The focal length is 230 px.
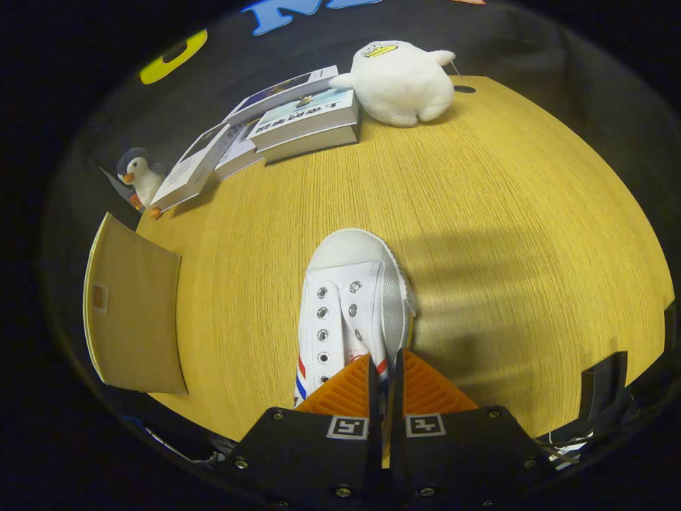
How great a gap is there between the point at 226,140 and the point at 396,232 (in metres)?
0.443

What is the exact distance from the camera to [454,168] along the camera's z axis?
9.33 inches

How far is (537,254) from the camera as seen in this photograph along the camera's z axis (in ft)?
0.542

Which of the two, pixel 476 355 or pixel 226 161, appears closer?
pixel 476 355

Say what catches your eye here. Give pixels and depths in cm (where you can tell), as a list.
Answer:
- white canvas shoe (351, 298): 15.0 cm
- wooden table (507, 234): 18.4 cm
- small penguin toy (138, 177)
- white plush duck (401, 81)

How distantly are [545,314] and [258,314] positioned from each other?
0.292m

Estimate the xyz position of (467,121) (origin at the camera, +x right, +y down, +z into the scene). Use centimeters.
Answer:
(18.3, -25.0, 26.8)

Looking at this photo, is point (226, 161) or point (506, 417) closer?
point (506, 417)

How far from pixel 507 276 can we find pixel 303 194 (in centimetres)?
25.9

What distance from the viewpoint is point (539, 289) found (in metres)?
0.152

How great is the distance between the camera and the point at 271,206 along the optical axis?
12.03 inches

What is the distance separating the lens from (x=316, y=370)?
135 mm

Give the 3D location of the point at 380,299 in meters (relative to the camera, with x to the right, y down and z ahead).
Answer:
(0.024, 0.032, 0.141)

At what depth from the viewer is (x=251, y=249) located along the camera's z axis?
0.284 meters

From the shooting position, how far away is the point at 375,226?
23.8 centimetres

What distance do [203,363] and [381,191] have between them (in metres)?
0.348

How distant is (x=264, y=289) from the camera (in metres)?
0.253

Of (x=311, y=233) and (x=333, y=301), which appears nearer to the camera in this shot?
(x=333, y=301)
